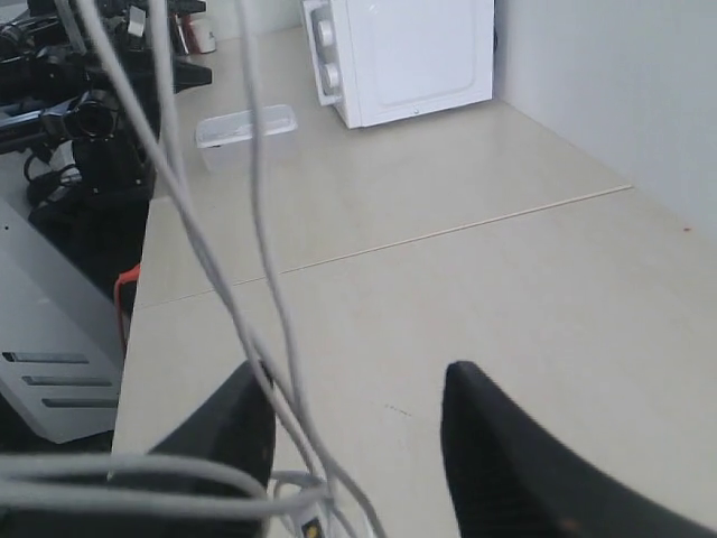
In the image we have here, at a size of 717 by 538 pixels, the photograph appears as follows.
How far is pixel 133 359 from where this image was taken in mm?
626

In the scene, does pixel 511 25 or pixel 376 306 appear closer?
pixel 376 306

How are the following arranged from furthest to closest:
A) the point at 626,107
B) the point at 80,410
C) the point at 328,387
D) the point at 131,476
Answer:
the point at 80,410 → the point at 626,107 → the point at 328,387 → the point at 131,476

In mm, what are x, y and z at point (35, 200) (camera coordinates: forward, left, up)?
(1130, 650, 95)

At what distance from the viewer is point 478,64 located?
1030 millimetres

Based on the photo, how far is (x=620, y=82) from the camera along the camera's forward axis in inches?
29.25

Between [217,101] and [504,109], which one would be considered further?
[217,101]

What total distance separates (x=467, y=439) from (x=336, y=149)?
0.93 meters

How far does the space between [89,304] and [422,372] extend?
94.2 cm

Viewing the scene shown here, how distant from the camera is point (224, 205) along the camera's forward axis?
0.89 meters

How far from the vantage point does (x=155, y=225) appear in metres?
0.87

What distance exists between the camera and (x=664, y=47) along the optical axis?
0.65 meters

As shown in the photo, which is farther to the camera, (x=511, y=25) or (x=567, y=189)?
(x=511, y=25)

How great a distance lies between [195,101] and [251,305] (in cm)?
83.0

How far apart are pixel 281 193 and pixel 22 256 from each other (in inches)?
23.58

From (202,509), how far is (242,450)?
0.02m

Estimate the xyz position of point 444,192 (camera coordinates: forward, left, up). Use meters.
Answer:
(0.835, -0.133, 0.083)

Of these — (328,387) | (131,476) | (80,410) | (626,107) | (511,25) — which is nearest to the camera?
(131,476)

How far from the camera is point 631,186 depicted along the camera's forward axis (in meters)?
0.78

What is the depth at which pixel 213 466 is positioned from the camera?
0.08m

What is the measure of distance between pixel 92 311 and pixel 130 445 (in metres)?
0.80

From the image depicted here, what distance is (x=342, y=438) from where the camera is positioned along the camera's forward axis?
0.51 metres

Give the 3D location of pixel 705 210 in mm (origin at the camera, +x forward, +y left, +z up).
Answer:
(657, -411, 44)
